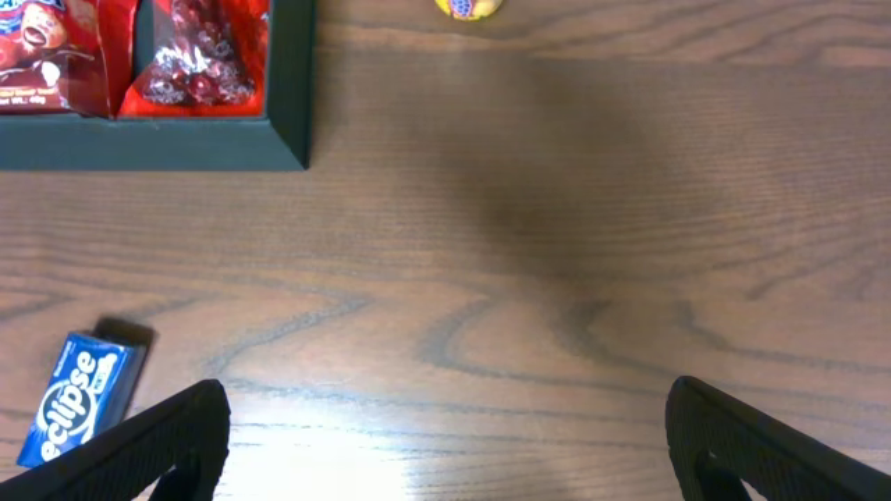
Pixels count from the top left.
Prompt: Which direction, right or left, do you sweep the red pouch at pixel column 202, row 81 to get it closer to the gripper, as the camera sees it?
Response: right

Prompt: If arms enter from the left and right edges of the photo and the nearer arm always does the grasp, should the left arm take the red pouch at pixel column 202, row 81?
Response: yes

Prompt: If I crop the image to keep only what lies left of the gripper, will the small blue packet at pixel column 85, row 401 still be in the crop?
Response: yes

